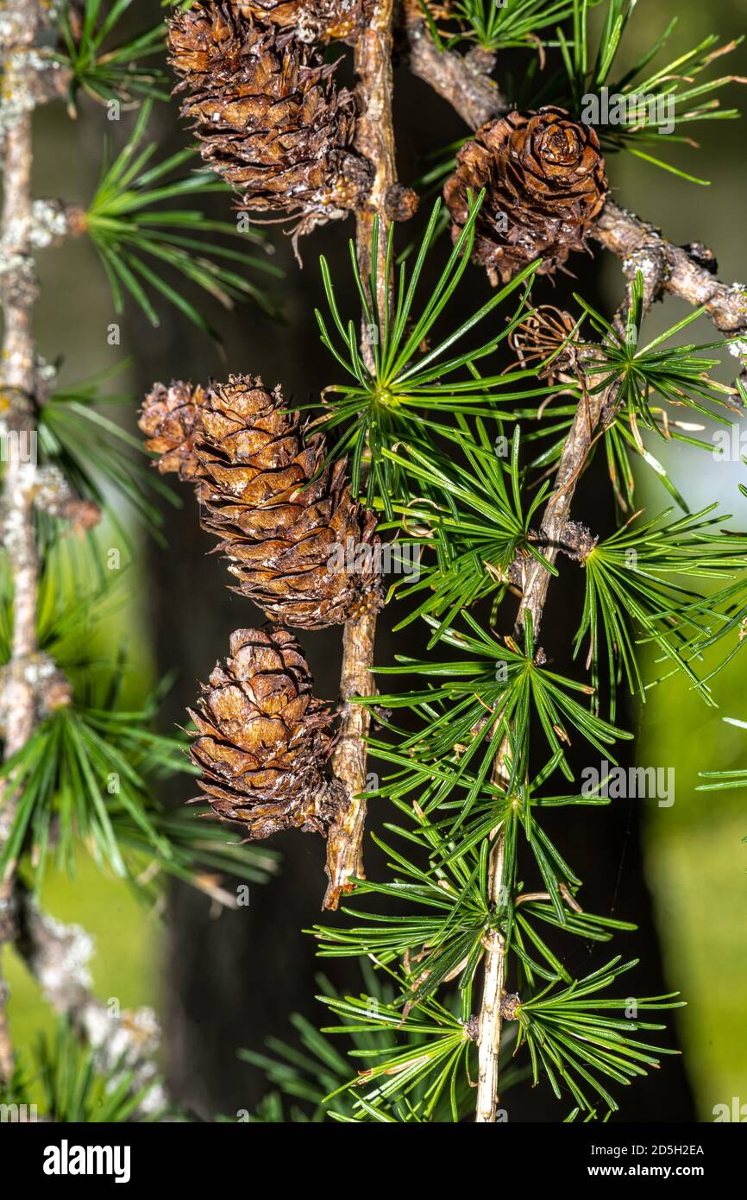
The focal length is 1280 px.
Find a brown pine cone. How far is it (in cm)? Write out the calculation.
Location: (282, 510)
Endpoints: (215, 385), (342, 621)
Size in the image = √((342 − 215)² + (621 − 385)²) = 268 px
Physical size ≈ 3.3 cm
Depth = focal length × physical size / size in the image = 1280 × 3.3 / 268 = 15.8 cm
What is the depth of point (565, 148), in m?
0.16
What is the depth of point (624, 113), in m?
0.20
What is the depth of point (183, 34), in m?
0.15
